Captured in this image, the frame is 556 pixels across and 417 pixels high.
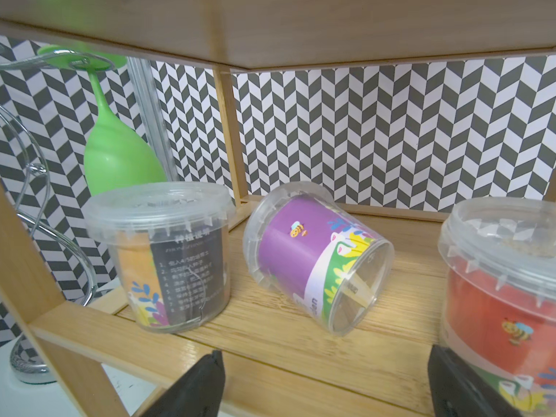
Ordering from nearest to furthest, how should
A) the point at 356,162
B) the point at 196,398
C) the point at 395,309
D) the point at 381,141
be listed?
the point at 196,398 < the point at 395,309 < the point at 381,141 < the point at 356,162

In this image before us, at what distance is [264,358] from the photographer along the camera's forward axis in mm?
119

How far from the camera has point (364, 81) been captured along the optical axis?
39.7 cm

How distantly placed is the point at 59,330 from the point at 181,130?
50.6cm

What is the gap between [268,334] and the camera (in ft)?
0.44

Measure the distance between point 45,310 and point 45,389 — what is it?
254 millimetres

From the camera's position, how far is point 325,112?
0.44 metres

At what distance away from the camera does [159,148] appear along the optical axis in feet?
2.03

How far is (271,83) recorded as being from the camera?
0.46 meters

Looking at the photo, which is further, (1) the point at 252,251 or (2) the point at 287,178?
(2) the point at 287,178

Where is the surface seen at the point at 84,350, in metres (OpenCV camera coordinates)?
(-0.098, 0.069, 0.137)

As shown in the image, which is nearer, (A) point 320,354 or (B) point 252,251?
(A) point 320,354

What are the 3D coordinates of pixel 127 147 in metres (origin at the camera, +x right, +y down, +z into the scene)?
(-0.176, -0.067, 0.322)

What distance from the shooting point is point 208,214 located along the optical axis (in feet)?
0.43

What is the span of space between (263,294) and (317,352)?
0.184ft

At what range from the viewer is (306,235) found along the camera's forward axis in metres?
0.13

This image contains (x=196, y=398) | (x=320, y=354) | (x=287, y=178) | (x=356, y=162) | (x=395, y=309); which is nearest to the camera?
(x=196, y=398)

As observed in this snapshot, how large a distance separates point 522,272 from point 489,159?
1.323ft

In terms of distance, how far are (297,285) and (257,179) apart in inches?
17.25

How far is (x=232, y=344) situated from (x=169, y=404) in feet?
0.22

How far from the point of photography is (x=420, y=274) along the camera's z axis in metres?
0.17

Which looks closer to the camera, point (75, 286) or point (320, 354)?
point (320, 354)

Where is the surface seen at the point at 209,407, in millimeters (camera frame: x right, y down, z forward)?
(-23, 63, 83)
